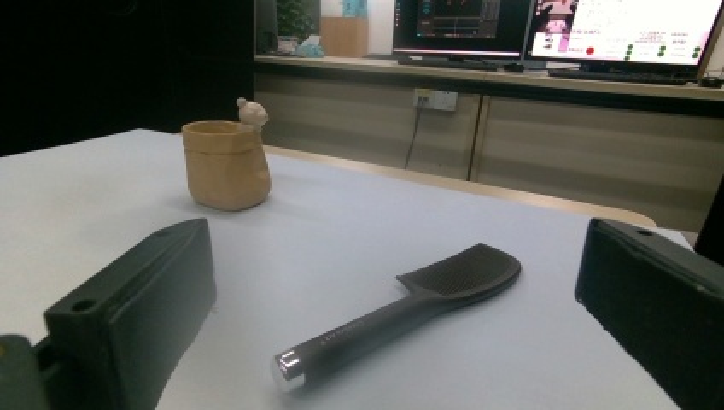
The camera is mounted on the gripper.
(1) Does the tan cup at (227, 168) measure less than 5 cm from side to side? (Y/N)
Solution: N.
